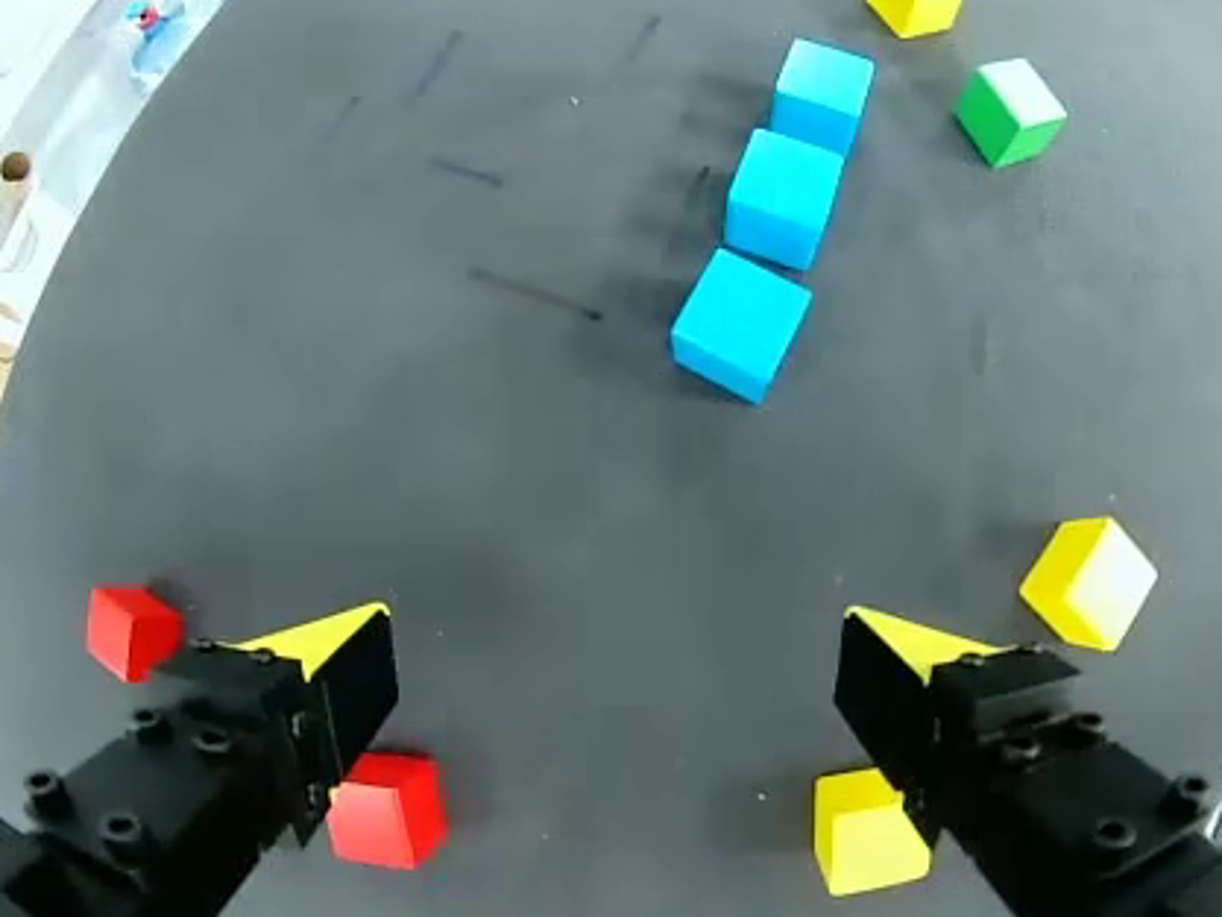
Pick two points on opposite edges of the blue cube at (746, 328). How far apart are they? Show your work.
Real size: about 3.0 cm
Edge pixels: (690, 300), (787, 348)
Apparent size = sqrt((787 - 690)^2 + (348 - 300)^2) = 108 px
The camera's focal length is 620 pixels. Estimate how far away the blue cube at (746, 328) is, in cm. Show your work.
Distance = focal length * real size / apparent size = 620 * 3.0 / 108 = 17.2 cm
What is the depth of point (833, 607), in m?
0.17
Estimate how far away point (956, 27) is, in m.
0.22
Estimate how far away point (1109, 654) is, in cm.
15.2
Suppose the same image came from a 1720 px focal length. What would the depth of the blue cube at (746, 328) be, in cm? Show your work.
Distance = focal length * real size / apparent size = 1720 * 3.0 / 108 = 47.8 cm
